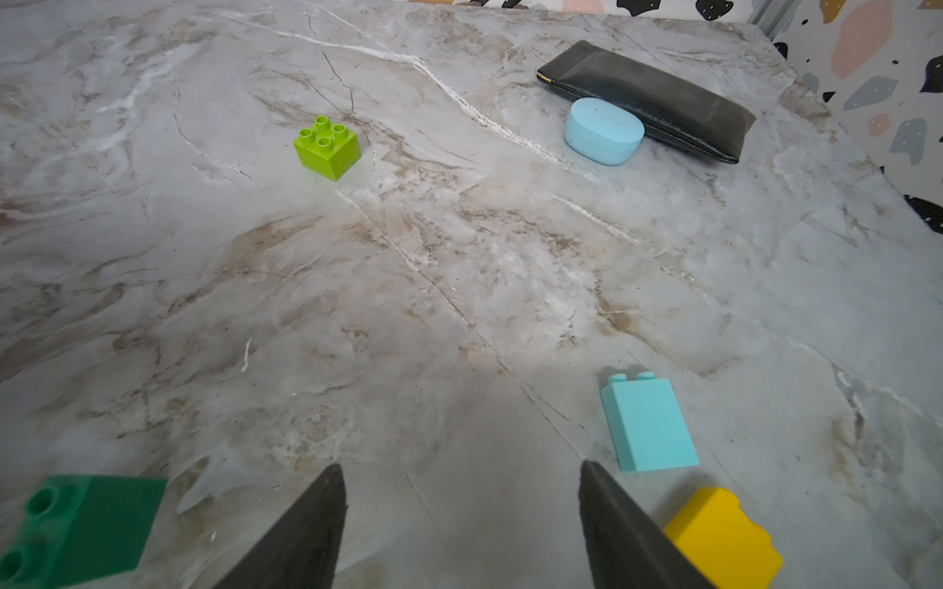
How wide is the light blue brick @ (648, 426), so I know how far to open the claw, in centimeters? Digits only.
=> 3.6
Camera-to-loose yellow brick @ (721, 540) range, in centimeters? Digits only.
=> 14.1
What's the camera's distance to the loose lime brick @ (326, 145), in centimeters? Digits only.
=> 22.6
What's the depth to the light blue brick @ (648, 426), in centimeters? Digits only.
=> 16.1
